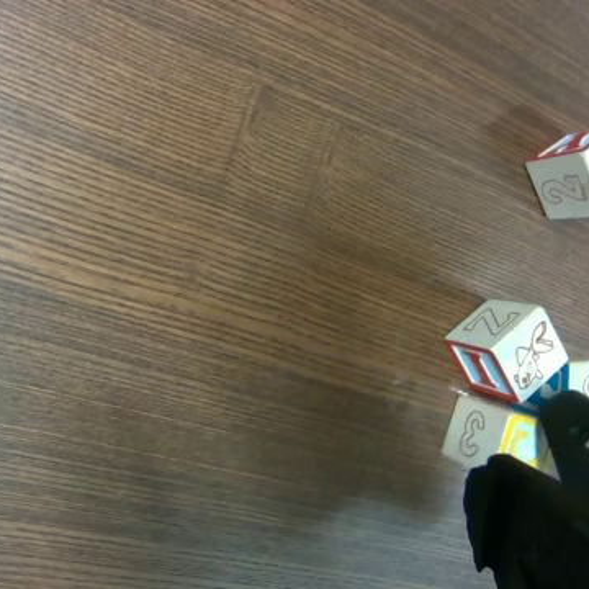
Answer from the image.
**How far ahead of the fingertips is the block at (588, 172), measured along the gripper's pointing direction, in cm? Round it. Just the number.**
15

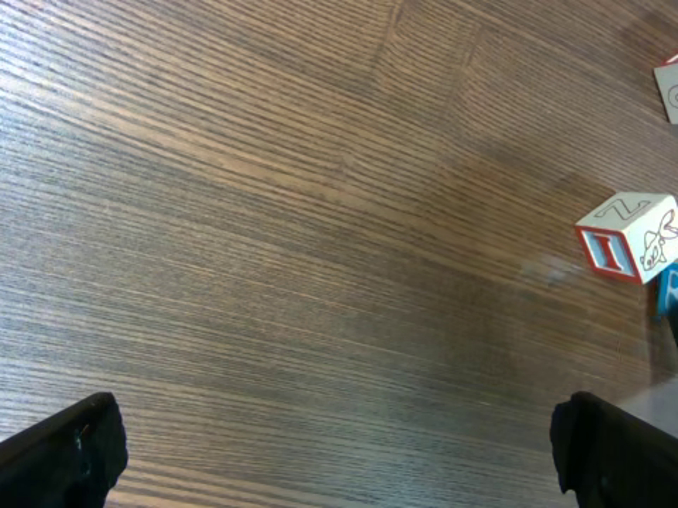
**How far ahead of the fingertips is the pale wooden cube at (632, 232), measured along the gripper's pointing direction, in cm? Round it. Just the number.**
11

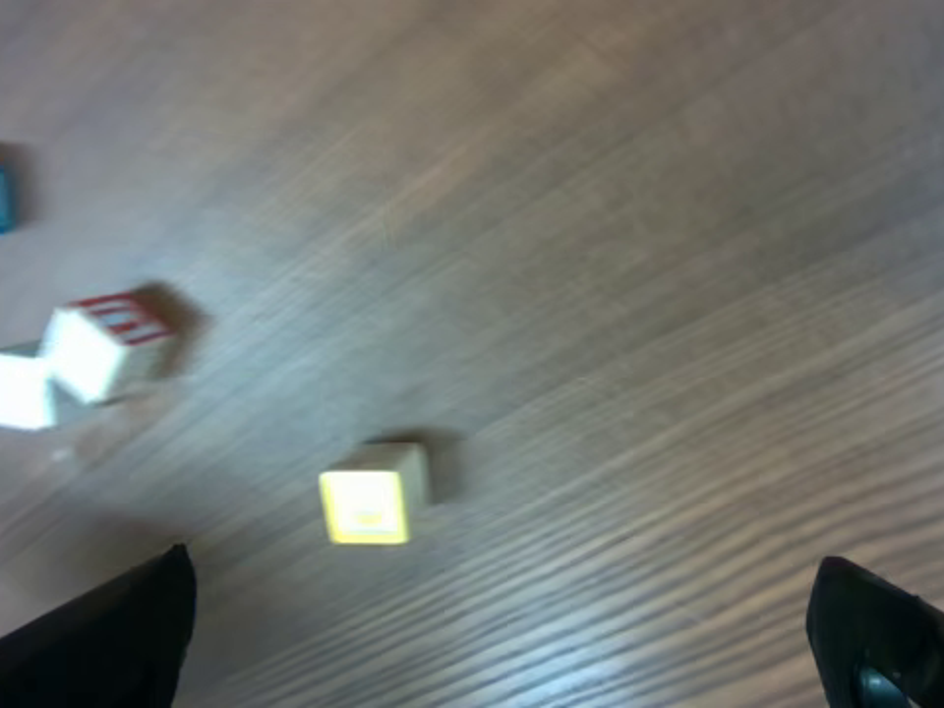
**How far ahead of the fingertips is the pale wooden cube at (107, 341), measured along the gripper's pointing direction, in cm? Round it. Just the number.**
15

